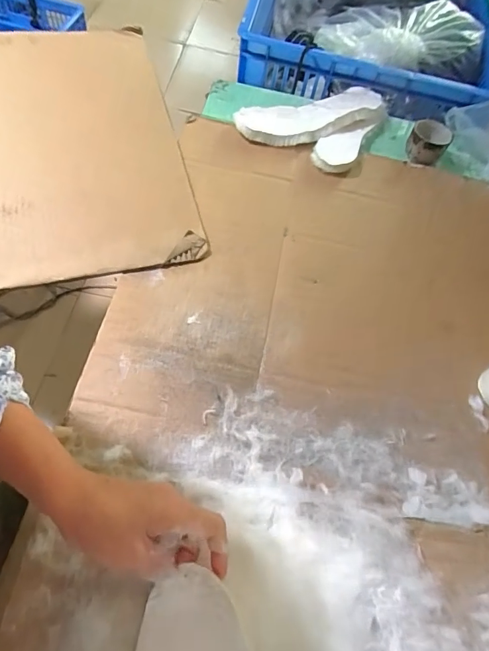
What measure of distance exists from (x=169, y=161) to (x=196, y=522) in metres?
0.516

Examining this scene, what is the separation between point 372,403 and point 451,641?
0.213 m

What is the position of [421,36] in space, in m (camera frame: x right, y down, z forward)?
(0.327, -0.536, 0.783)

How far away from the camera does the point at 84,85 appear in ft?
2.294

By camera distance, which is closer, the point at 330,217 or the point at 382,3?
the point at 330,217

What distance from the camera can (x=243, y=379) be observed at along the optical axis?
467 mm

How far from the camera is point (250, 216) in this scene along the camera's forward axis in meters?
0.603

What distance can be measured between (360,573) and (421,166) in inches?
23.46

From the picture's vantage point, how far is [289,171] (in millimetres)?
642

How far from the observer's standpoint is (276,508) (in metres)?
0.374

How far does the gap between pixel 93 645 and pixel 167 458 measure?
15.2 cm

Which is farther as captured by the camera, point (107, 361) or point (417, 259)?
point (417, 259)

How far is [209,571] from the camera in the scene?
0.327 metres

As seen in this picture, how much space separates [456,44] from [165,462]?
87.2cm

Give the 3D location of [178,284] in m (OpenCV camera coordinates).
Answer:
(-0.081, -0.050, 0.521)

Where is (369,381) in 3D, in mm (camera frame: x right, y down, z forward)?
(142, 64, 481)

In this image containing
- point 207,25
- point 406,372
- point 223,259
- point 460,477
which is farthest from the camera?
point 207,25

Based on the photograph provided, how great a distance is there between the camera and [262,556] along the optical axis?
35.1 cm

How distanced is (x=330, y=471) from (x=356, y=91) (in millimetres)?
661

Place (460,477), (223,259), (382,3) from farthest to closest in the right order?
(382,3) > (223,259) > (460,477)

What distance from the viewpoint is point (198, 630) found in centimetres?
31.3

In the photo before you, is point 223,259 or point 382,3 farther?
point 382,3

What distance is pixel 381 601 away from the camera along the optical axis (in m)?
0.348
